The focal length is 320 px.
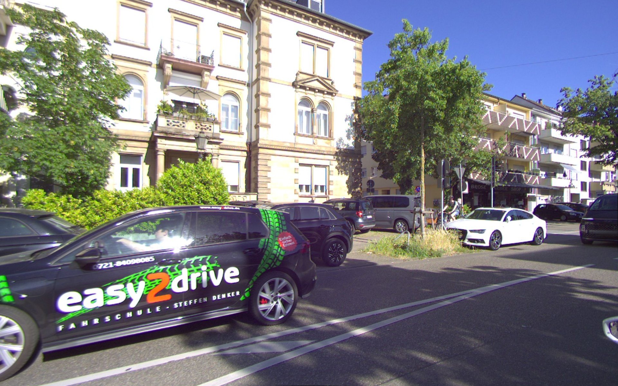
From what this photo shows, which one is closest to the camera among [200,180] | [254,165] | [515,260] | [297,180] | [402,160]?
[515,260]

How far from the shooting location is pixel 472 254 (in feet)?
30.7

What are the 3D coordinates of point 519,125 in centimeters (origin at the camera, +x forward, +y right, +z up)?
(3287, 2159, 695)

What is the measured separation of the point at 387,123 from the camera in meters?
10.2

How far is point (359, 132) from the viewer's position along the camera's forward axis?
877 inches

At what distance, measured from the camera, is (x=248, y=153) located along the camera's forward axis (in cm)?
1940

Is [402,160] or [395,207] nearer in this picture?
[402,160]

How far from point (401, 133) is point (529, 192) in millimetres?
32182

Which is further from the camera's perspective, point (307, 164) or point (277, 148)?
point (307, 164)

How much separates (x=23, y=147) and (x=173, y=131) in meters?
7.64

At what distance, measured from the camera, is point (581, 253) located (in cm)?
908

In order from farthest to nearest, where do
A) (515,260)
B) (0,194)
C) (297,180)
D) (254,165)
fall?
(297,180) > (254,165) > (0,194) > (515,260)

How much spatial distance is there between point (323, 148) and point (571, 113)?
21702 mm

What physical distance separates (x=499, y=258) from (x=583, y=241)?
640 cm

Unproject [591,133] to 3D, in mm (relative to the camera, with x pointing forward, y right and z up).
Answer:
(22917, 20225, 4331)

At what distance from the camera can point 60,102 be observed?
10.7 meters

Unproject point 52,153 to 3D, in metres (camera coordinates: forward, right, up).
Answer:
(9.24, -7.54, 1.17)

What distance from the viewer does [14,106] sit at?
42.6 ft

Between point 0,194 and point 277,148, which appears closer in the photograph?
point 0,194

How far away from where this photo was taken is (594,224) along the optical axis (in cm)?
1199

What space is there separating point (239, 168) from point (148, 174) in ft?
16.4

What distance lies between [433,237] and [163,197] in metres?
8.81

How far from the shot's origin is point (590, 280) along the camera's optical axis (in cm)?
599
